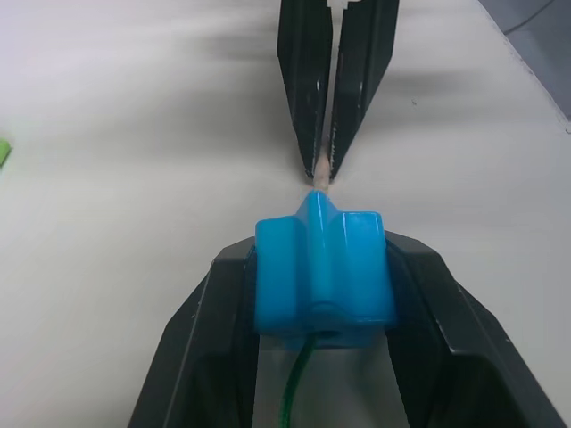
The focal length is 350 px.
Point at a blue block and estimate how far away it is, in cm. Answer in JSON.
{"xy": [324, 281], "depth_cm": 7.0}
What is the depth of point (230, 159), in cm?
12.8
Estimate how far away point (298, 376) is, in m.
0.085
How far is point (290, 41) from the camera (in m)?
0.108
